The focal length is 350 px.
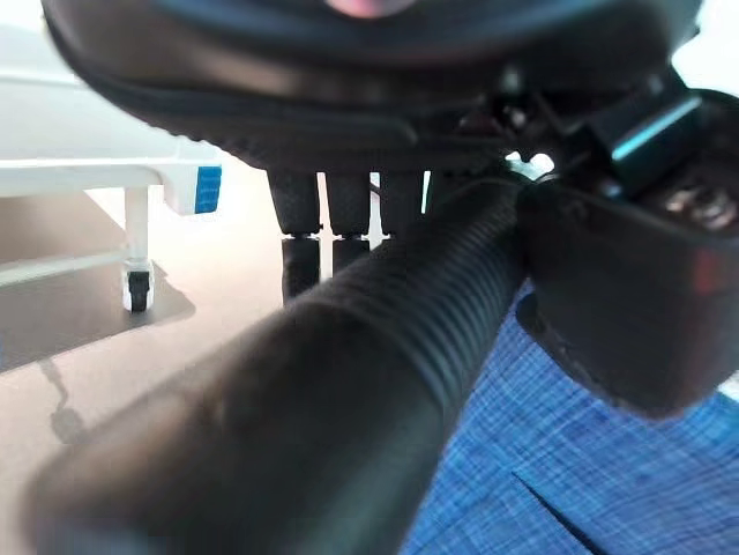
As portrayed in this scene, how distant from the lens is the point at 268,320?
0.205 ft

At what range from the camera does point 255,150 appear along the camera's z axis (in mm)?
73

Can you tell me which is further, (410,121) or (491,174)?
(491,174)

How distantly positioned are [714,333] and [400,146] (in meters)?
0.059

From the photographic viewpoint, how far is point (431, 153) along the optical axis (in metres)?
0.074

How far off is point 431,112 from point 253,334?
0.048 metres

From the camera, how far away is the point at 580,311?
0.214 feet

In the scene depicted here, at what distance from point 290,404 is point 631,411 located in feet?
0.224

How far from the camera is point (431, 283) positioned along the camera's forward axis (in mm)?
61

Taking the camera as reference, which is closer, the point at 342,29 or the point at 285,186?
the point at 342,29

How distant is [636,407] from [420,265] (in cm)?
5.1

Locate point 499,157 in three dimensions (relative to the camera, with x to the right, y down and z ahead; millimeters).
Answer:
(26, -29, 78)

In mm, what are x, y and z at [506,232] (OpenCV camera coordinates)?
(26, -12, 73)

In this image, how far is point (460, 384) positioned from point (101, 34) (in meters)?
0.071

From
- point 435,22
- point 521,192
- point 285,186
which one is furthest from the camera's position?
point 285,186

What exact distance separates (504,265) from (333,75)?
0.044 meters

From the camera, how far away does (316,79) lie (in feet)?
0.159

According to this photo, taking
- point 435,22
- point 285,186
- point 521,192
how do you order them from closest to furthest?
1. point 435,22
2. point 521,192
3. point 285,186

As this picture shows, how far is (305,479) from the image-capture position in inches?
1.70

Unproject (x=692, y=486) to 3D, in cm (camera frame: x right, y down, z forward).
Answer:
(11.7, 7.5, 12.9)

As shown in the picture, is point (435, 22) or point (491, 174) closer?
point (435, 22)

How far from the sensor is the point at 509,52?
44mm

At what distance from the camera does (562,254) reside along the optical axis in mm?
61
